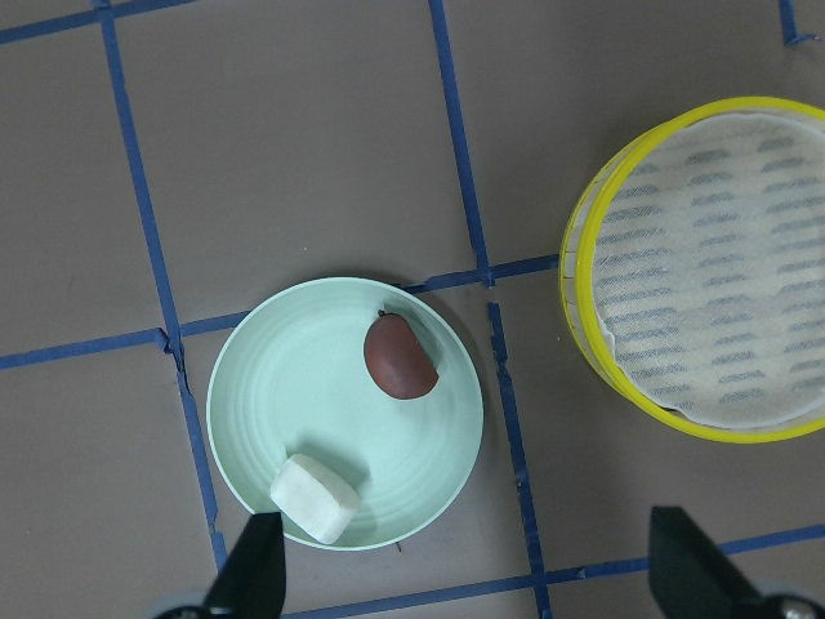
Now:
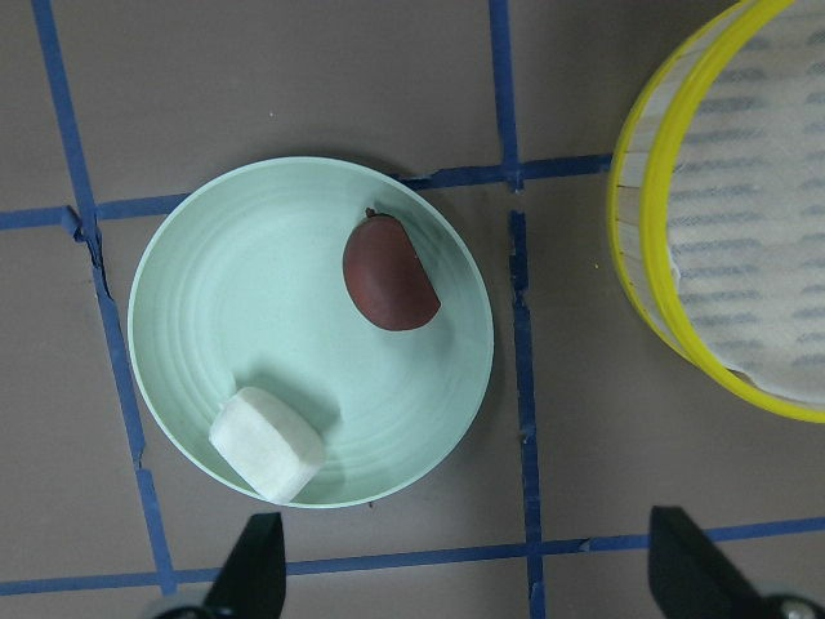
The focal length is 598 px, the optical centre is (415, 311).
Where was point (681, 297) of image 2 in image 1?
[621, 356]
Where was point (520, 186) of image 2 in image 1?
[492, 283]
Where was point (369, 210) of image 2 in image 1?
[380, 311]
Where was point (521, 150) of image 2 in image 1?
[490, 257]
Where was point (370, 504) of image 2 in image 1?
[398, 546]
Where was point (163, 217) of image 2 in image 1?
[230, 330]
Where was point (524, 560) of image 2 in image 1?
[531, 590]
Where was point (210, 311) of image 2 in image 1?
[266, 397]
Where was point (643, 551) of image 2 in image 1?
[633, 573]
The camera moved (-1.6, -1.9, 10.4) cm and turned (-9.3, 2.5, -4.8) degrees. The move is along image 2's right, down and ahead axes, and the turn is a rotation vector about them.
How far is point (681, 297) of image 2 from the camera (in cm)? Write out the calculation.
In image 1: (621, 356)
Lens distortion: small
Corrected for the turn = (621, 356) rotated by (9.3, -2.5, 4.8) degrees = (592, 275)
Disparity in x = 592 − 681 = -89 px
Pixels from centre = 592 − 415 = 177 px
Depth = (focal length × move right − pixels from centre × move ahead) / disparity = (598 × (-1.6) − 177 × 10.4) / (-89) = (-956.8 − 1840.8) / (-89) = -2797.6 / (-89) = 31.4 cm
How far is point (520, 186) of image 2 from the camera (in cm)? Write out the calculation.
In image 1: (492, 283)
Lens distortion: small
Corrected for the turn = (492, 283) rotated by (9.3, -2.5, 4.8) degrees = (473, 190)
Disparity in x = 473 − 520 = -47 px
Pixels from centre = 473 − 415 = 58 px
Depth = (focal length × move right − pixels from centre × move ahead) / disparity = (598 × (-1.6) − 58 × 10.4) / (-47) = (-956.8 − 603.2) / (-47) = -1560 / (-47) = 33.2 cm
